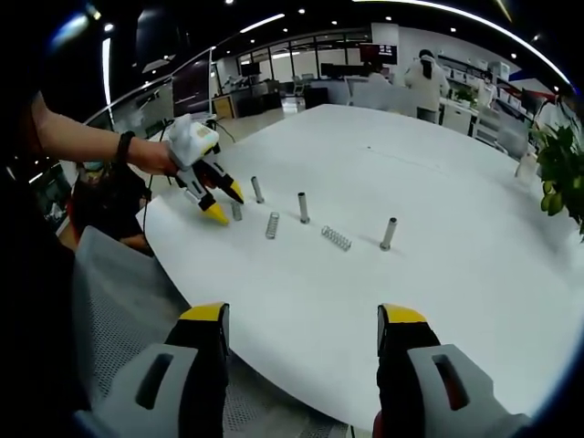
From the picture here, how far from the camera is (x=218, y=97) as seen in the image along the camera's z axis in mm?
3980

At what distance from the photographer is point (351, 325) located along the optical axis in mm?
203

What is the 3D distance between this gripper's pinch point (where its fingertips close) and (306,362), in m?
0.109

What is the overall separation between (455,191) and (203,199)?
0.547 m

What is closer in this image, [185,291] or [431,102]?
[185,291]

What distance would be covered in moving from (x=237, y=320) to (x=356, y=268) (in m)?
0.177

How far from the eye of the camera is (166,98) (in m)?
3.810

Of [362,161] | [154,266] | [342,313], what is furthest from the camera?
[362,161]

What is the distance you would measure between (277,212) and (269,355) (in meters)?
0.249

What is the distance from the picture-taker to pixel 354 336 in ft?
0.631

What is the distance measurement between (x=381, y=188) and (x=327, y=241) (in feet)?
0.608

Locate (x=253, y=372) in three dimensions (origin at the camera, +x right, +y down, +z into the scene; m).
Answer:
(-0.057, 0.183, 0.179)

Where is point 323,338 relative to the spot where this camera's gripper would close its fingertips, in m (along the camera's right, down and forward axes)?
(0.024, 0.074, 0.070)

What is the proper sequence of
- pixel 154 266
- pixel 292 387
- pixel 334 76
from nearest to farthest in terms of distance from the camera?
pixel 292 387
pixel 154 266
pixel 334 76

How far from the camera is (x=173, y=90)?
550 millimetres

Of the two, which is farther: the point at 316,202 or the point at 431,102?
the point at 431,102

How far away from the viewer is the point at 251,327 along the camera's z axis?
21.4cm

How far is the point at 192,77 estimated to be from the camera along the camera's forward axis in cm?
44.9

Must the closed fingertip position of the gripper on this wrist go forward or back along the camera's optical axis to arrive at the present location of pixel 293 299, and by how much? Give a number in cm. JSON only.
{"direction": "forward", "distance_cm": 11.2}

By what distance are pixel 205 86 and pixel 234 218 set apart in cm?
46.0

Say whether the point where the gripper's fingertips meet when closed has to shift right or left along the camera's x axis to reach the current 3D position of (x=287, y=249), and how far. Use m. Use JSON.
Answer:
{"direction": "left", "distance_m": 0.022}

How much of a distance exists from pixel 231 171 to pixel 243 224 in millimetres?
243

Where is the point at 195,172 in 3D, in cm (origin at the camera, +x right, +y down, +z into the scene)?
(-18.8, -9.1, 30.6)

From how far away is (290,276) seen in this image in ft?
0.861

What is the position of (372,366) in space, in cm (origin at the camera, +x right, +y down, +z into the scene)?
(8.2, 16.1, 16.1)

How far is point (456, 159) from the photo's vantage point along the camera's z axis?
1.529 ft

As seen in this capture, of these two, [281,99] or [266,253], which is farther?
[281,99]
